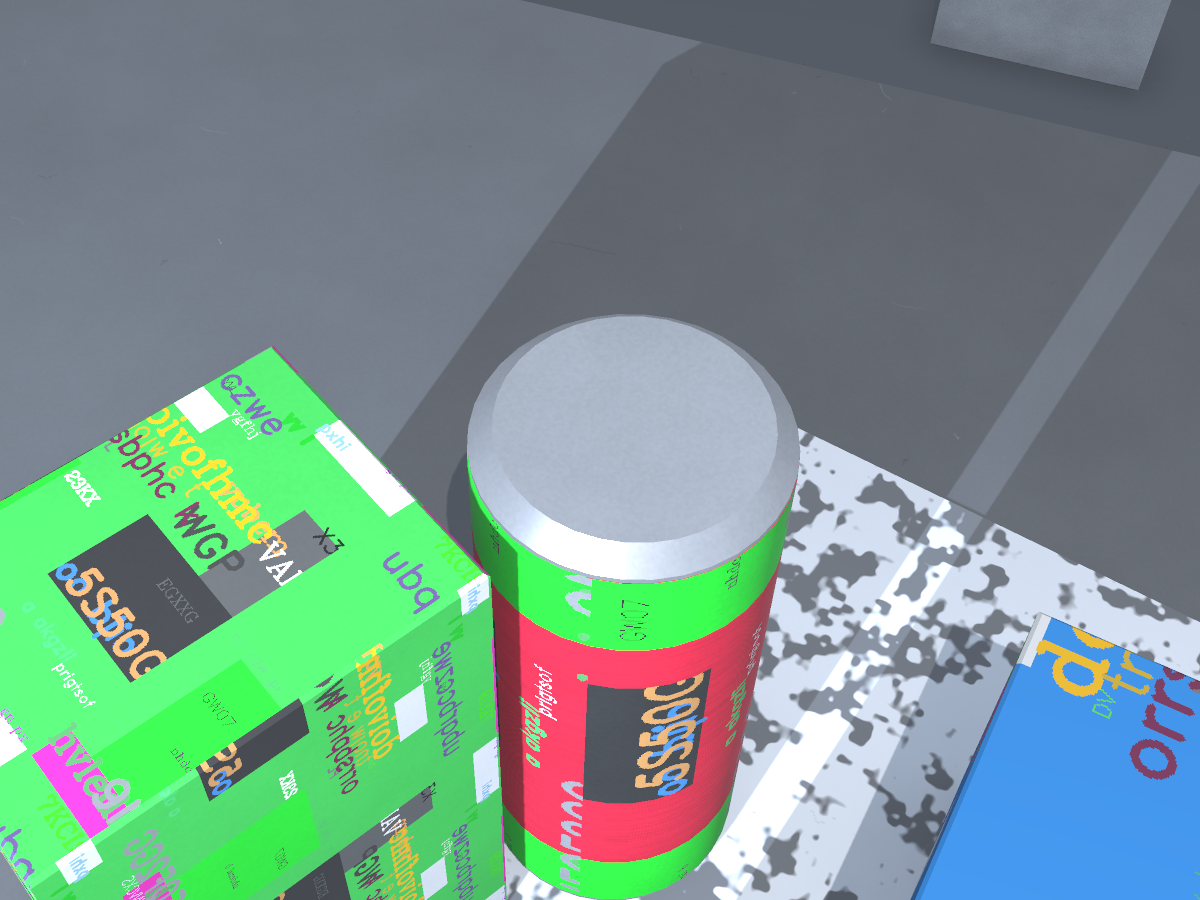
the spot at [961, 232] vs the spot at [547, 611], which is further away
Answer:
the spot at [961, 232]
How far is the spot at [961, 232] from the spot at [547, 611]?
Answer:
10.1 in
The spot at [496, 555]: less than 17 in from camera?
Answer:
yes
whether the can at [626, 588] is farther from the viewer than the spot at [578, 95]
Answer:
no
